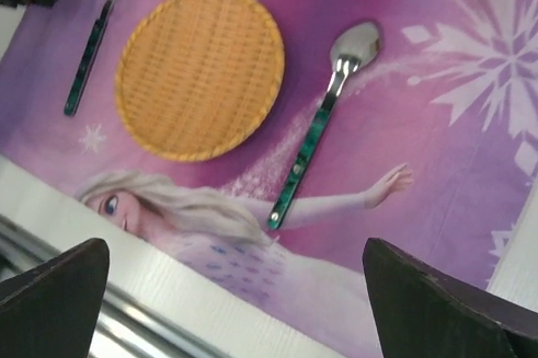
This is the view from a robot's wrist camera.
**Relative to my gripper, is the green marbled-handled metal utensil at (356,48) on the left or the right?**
right

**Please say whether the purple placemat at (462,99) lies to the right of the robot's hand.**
Yes.

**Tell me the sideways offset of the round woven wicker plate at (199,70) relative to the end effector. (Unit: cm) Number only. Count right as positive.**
-4

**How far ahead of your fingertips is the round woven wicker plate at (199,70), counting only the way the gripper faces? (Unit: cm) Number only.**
29

